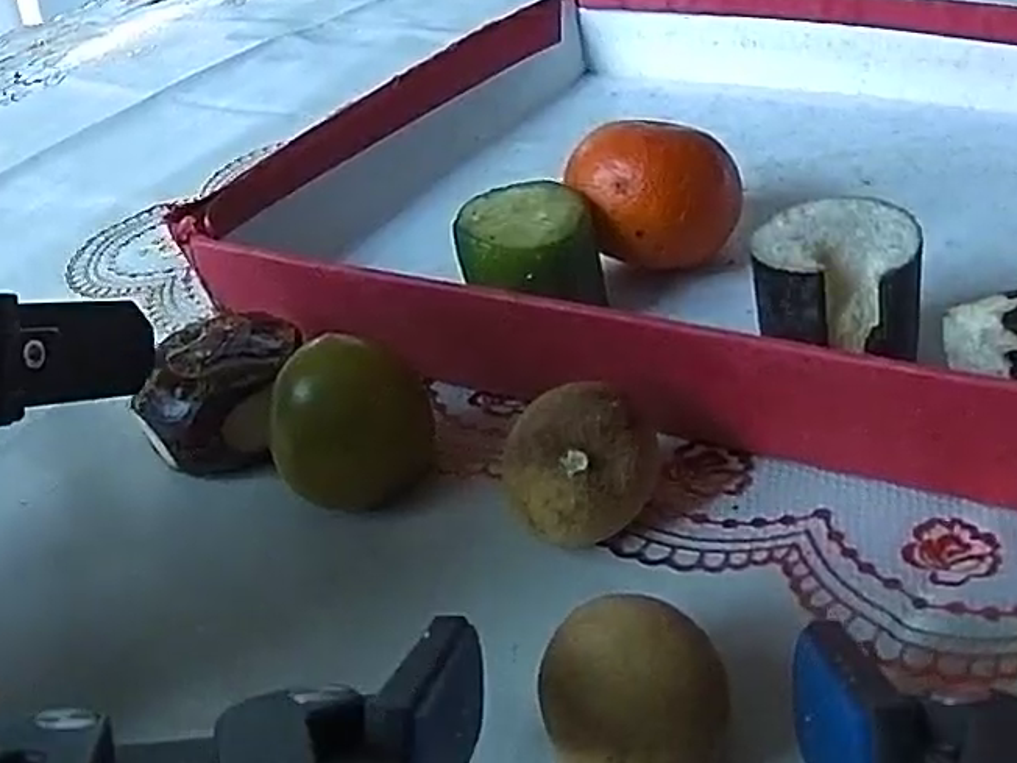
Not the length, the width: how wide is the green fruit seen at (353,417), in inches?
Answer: Just about 1.3 in.
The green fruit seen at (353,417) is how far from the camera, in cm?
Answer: That's 21.8 cm.
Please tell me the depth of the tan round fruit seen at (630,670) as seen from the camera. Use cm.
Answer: 14.8 cm, roughly.
